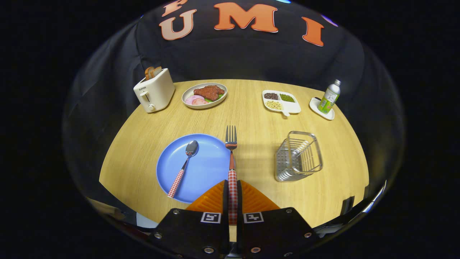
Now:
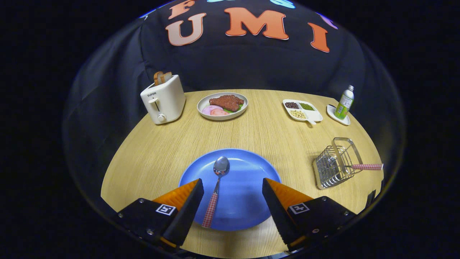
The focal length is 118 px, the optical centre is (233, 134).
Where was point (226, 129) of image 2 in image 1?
[203, 117]
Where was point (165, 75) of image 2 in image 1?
[155, 70]
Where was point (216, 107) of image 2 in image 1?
[198, 97]
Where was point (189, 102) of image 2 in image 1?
[178, 92]
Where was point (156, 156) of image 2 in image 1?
[145, 140]
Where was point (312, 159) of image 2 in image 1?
[276, 149]
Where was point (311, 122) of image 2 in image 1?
[285, 113]
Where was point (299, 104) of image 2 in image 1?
[279, 95]
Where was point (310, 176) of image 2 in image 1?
[269, 166]
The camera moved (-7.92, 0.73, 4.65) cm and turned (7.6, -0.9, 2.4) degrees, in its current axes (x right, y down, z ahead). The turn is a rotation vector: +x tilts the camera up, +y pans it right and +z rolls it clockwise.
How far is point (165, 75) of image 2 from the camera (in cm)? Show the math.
In image 1: (155, 70)
Lens distortion: too large to triangulate
Depth ≈ 33.4 cm
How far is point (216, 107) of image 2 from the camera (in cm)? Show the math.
In image 1: (198, 97)
Lens distortion: too large to triangulate
Depth ≈ 43.0 cm
